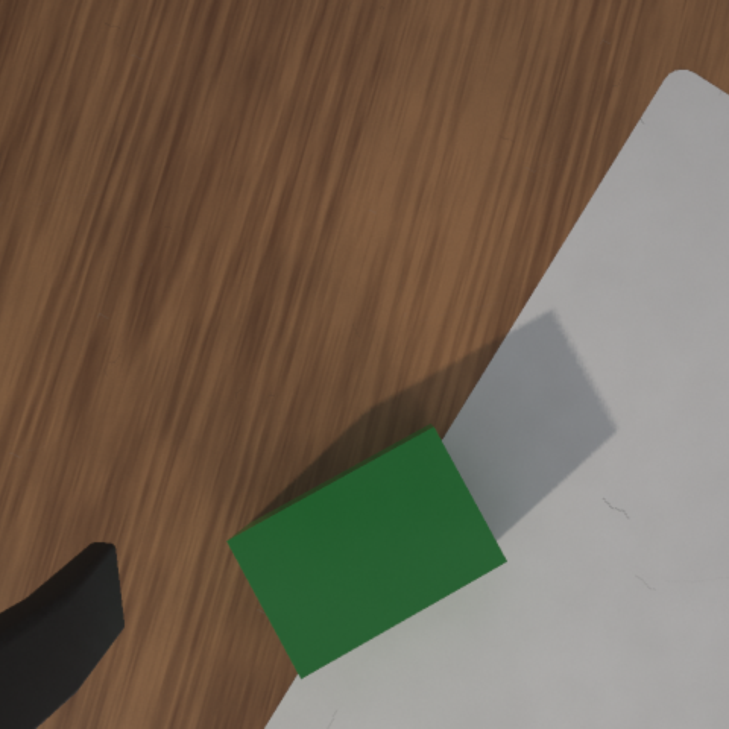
Nearest to the fingers out of the block and the spot at pixel (x=655, y=66)?
A. the spot at pixel (x=655, y=66)
B. the block
Answer: B
